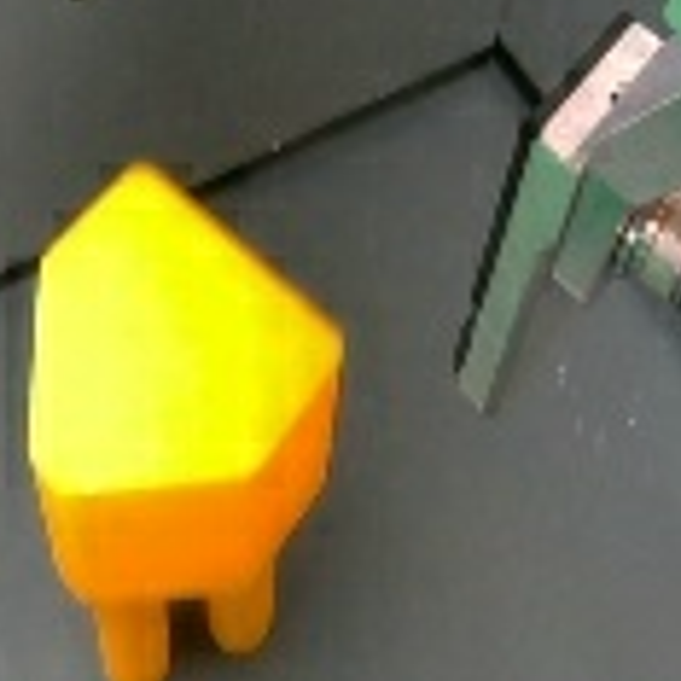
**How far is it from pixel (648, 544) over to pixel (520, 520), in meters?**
0.039

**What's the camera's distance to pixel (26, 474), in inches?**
11.2

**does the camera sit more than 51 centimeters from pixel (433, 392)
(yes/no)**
No

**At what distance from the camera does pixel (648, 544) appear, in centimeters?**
29.9

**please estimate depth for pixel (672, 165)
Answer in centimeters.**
10.4

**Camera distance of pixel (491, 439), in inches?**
12.2

